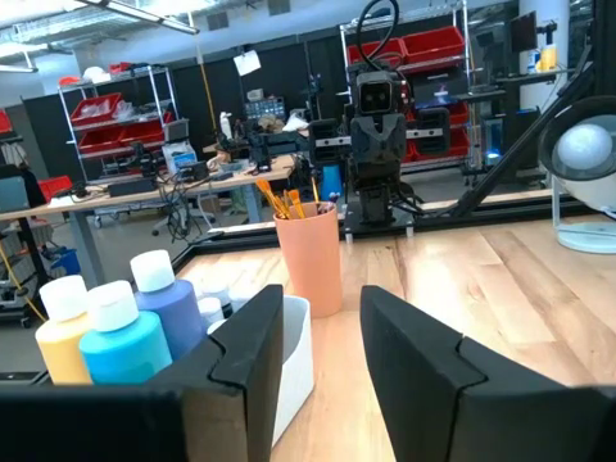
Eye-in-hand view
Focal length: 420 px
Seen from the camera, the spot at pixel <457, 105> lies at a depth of 452.2 cm.
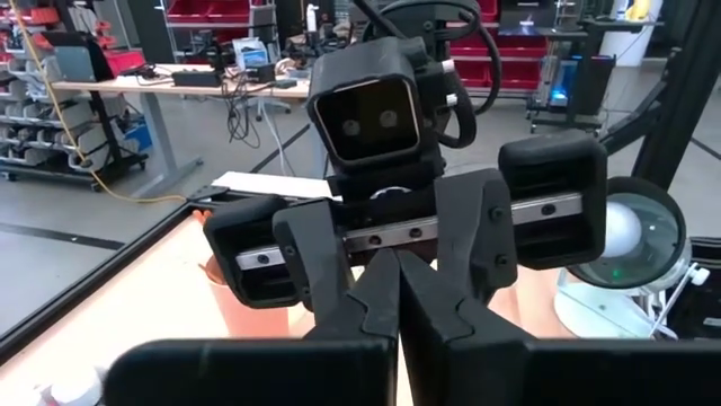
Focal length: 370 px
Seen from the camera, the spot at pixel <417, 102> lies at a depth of 16.3 cm.
